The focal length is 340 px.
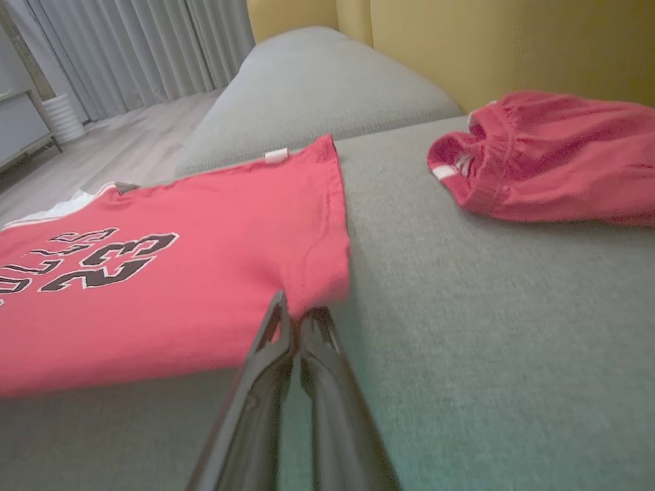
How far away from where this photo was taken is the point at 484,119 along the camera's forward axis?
27.8cm

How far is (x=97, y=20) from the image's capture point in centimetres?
301.4

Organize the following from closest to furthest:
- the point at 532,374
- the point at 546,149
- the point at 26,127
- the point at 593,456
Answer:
the point at 593,456, the point at 532,374, the point at 546,149, the point at 26,127

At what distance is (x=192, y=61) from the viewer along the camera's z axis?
3.287m

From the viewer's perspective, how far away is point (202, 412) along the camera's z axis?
0.159 metres

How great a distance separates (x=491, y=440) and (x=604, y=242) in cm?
14.7

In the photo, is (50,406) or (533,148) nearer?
(50,406)

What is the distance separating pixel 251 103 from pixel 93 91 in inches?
144.68

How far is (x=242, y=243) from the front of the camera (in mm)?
222

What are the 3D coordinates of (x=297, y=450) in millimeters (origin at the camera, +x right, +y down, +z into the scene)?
(-13, 90, 140)

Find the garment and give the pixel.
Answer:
[143,307]

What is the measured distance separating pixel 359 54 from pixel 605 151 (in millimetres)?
920

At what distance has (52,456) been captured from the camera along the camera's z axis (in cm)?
15.0

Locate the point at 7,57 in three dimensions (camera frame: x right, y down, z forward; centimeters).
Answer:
(-252.8, -151.1, 243.2)

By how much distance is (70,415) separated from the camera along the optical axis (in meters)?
0.165

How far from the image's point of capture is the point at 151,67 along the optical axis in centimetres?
328.6

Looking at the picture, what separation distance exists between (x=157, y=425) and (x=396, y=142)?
13.51 inches

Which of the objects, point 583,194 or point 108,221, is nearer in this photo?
point 583,194
